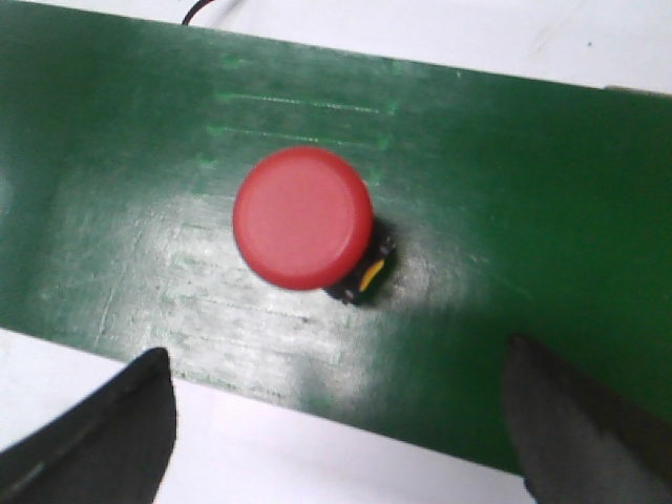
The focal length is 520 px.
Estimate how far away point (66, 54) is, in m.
0.24
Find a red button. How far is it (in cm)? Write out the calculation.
Pixel: (301, 209)
Edge pixels: (302, 146), (302, 289)
Size in pixels = 289 − 146 = 143 px
Actual size ≈ 4.0 cm
Depth = focal length × actual size / size in pixels = 520 × 4.0 / 143 = 14.5 cm
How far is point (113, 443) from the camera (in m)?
0.09
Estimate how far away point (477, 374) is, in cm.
19.5
